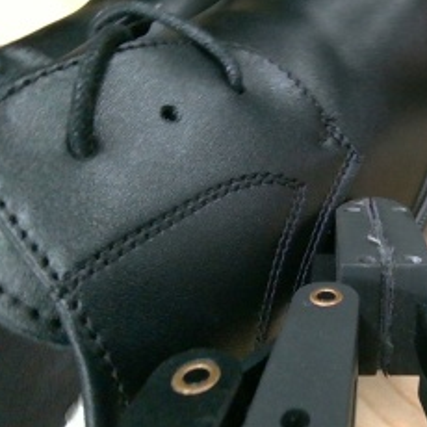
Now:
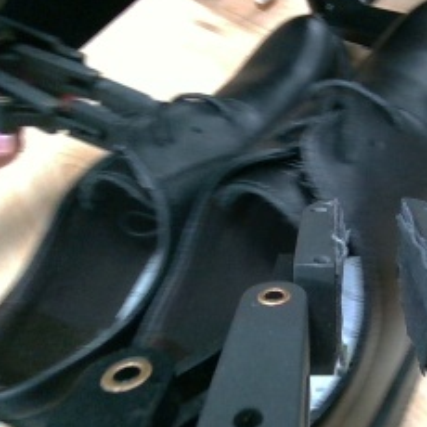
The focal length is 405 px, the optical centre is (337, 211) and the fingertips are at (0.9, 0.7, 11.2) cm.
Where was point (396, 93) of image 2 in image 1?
[269, 34]
